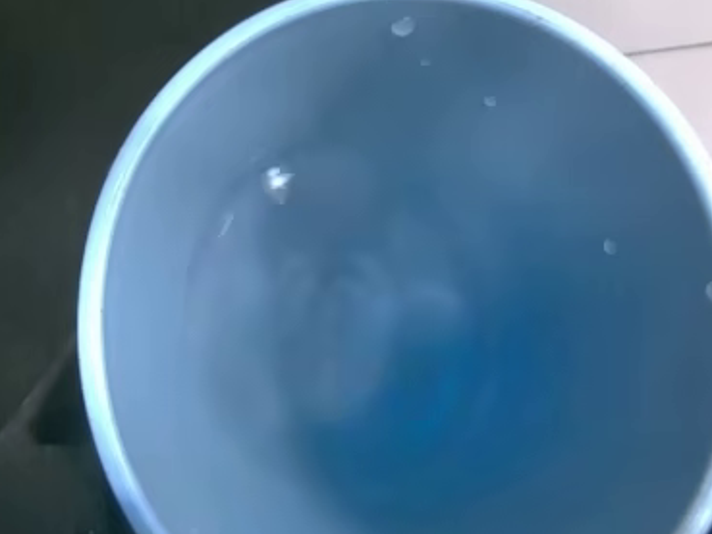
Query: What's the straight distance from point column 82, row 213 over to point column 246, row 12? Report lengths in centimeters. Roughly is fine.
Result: Estimated: 13 cm.
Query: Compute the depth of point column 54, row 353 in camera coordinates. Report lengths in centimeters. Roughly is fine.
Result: The camera is 27 cm from point column 54, row 353.
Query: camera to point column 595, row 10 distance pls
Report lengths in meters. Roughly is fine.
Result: About 0.40 m from the camera.
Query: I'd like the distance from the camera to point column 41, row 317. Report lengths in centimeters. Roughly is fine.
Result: About 26 cm from the camera.
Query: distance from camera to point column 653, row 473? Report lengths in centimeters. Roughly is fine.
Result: 8 cm or so.
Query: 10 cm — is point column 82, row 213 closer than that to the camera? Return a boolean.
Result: false
